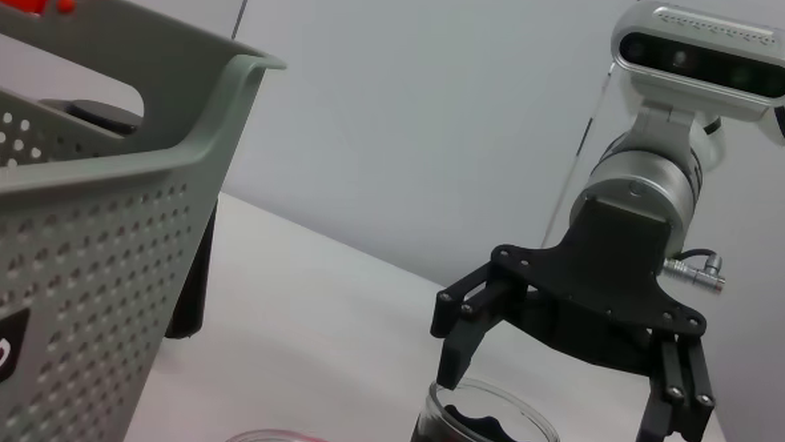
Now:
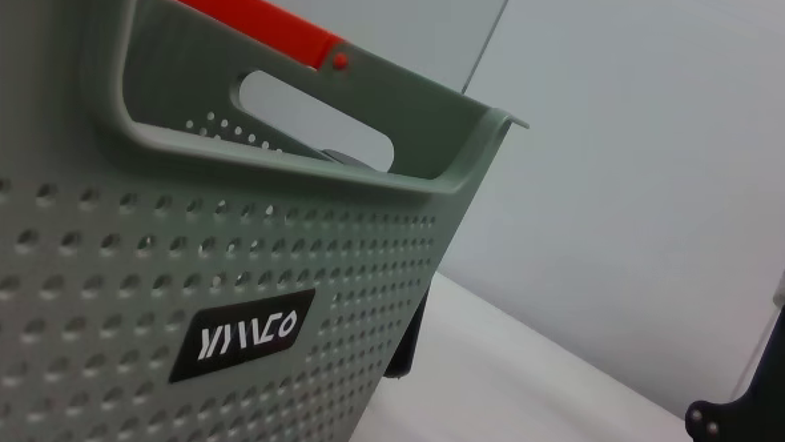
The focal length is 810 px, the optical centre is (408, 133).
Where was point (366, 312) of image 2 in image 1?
[113, 305]
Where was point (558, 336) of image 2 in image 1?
[365, 243]
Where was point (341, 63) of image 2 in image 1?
[67, 6]
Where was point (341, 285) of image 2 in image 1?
[67, 292]
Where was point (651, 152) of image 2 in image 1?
[437, 53]
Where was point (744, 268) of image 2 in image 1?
[530, 155]
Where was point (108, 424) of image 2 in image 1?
out of view
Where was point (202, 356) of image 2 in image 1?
out of view
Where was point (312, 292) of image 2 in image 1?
[24, 312]
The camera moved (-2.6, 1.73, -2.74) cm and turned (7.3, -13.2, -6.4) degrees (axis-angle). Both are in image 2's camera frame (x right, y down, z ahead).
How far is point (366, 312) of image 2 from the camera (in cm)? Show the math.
In image 1: (113, 305)
Lens distortion: small
Without the rotation = (113, 305) rotated by (-7.3, 13.2, 6.4) degrees = (283, 380)
Parallax in x = 283 - 366 = -83 px
Pixels from centre = 283 - 408 = -125 px
Depth = (focal length * move right - pixels from centre * move ahead) / parallax = (810 * (-2.6) - (-125) * (-2.74)) / (-83) = (-2106 - 342.5) / (-83) = -2448.5 / (-83) = 29.5 cm
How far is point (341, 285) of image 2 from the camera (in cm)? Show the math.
In image 1: (67, 292)
Lens distortion: small
Without the rotation = (67, 292) rotated by (-7.3, 13.2, 6.4) degrees = (244, 360)
Parallax in x = 244 - 341 = -97 px
Pixels from centre = 244 - 408 = -164 px
Depth = (focal length * move right - pixels from centre * move ahead) / parallax = (810 * (-2.6) - (-164) * (-2.74)) / (-97) = (-2106 - 449.36) / (-97) = -2555.36 / (-97) = 26.3 cm
